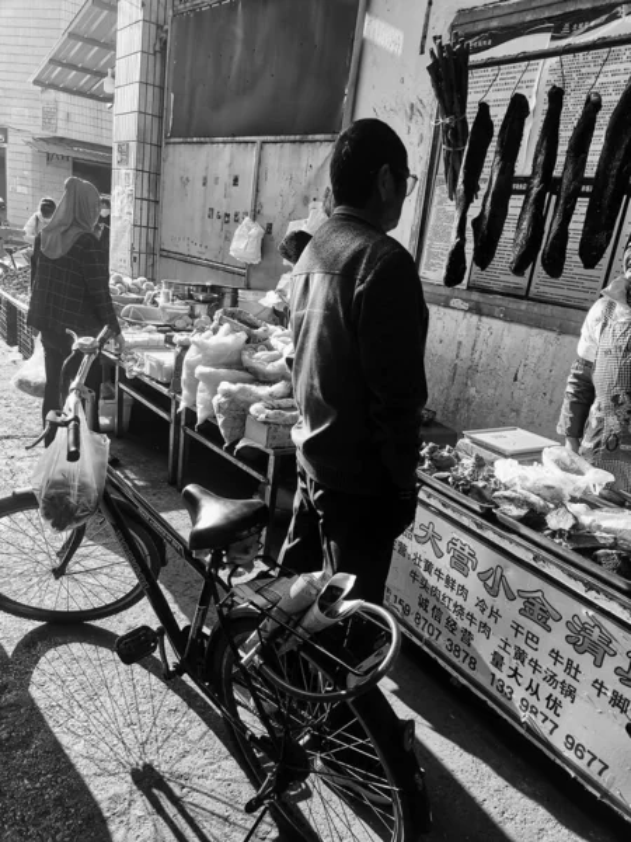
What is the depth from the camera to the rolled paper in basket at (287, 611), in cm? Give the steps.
Edge pixels: (311, 573), (247, 667)
Actual span parallel to the image plane ≈ 32.9 cm
Apparent span = √((311 − 247)² + (667 − 573)²) = 114 px
Focal length ≈ 580 px
Distance from the camera = focal length × actual span / apparent span = 580 × 32.9 / 114 = 167.4 cm
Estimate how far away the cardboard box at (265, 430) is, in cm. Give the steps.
Edge pixels: (244, 430), (292, 442)
Actual span parallel to the image plane ≈ 31.0 cm
Apparent span = √((292 − 244)² + (442 − 430)²) = 49 px
Distance from the camera = focal length × actual span / apparent span = 580 × 31.0 / 49 = 366.9 cm
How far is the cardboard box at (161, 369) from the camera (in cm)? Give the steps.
Edge pixels: (165, 349), (165, 384)
Actual span parallel to the image plane ≈ 27.9 cm
Apparent span = 384 − 349 = 35 px
Distance from the camera = focal length × actual span / apparent span = 580 × 27.9 / 35 = 462.3 cm
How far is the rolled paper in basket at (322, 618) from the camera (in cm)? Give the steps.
Edge pixels: (326, 573), (284, 653)
Actual span parallel to the image plane ≈ 24.5 cm
Apparent span = √((326 − 284)² + (653 − 573)²) = 90 px
Distance from the camera = focal length × actual span / apparent span = 580 × 24.5 / 90 = 157.9 cm
